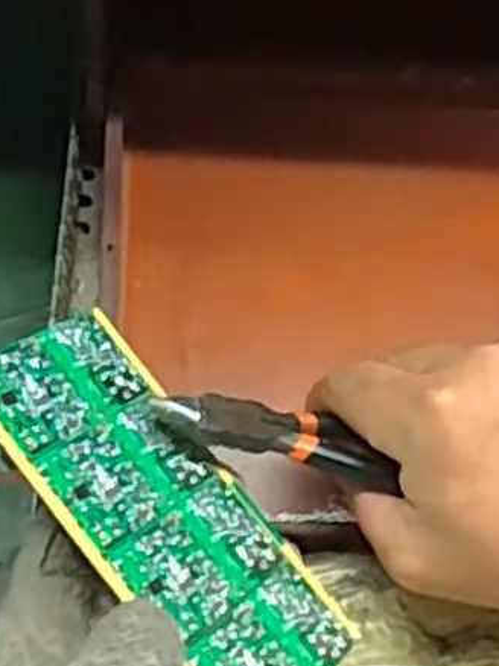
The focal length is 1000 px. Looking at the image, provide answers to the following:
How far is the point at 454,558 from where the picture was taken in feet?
1.078

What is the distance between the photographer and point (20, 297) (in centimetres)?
51.0

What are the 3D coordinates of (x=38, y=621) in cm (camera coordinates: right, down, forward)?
(-7.3, 9.9, 33.8)

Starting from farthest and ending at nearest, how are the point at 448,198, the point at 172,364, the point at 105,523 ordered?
1. the point at 448,198
2. the point at 172,364
3. the point at 105,523

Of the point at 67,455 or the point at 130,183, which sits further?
the point at 130,183

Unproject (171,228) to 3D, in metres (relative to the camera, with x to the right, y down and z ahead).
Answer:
(-0.039, -0.052, 0.506)

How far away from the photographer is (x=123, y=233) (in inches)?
19.72

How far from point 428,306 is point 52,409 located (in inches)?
9.23

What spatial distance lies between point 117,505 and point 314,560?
11.9cm

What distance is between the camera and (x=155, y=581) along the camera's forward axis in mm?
312

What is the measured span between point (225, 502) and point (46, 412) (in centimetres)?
7.1

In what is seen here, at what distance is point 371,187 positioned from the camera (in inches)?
21.21

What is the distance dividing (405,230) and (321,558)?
19.5 cm

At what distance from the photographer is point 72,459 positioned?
324 mm

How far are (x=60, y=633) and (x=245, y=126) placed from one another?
0.952ft

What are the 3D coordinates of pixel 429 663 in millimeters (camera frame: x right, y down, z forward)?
(71, 130, 389)

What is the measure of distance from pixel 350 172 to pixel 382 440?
0.231 m

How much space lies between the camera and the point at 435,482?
0.326 metres

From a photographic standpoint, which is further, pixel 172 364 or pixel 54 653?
pixel 172 364

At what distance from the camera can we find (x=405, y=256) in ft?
1.706

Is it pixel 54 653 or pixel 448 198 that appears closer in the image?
pixel 54 653

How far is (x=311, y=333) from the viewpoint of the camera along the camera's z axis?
486mm

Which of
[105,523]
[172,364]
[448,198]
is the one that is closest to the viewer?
[105,523]
